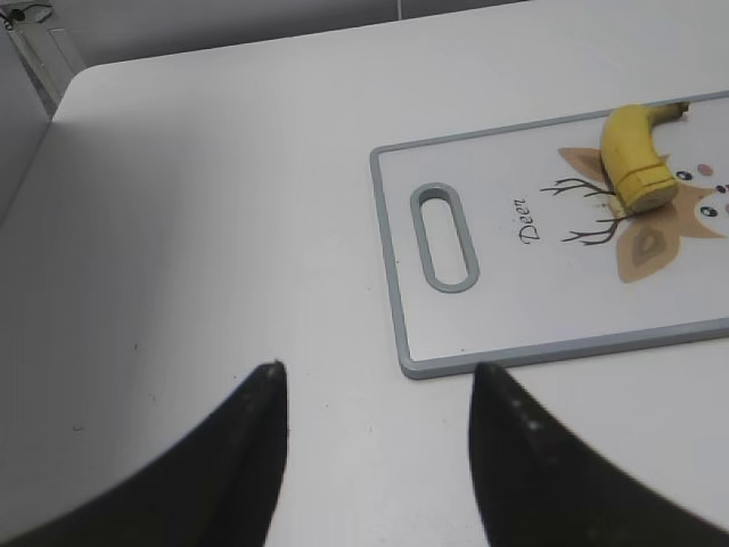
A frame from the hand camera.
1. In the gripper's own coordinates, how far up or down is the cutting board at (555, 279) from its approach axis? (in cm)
7.9 cm down.
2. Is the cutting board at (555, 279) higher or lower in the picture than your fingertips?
Higher.
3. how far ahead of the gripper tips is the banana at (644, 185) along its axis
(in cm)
About 29.2 cm.
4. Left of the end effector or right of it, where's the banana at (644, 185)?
Right.
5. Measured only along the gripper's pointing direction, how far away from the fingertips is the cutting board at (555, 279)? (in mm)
About 262 mm.
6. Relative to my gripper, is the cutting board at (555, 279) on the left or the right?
Right.
